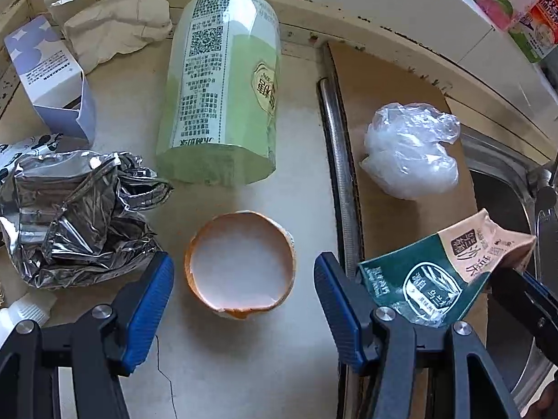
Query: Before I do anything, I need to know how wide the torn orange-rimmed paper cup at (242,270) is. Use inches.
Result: Something like 1.9 in.
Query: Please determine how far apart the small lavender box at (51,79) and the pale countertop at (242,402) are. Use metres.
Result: I get 0.206 m.
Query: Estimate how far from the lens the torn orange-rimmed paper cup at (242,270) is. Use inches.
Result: Its depth is about 4.7 in.
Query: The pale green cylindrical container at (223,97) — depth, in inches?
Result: It's about 4.5 in away.
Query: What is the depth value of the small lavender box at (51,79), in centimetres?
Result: I'd say 12.2 cm.
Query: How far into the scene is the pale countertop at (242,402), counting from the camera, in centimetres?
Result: Around 11.9 cm.
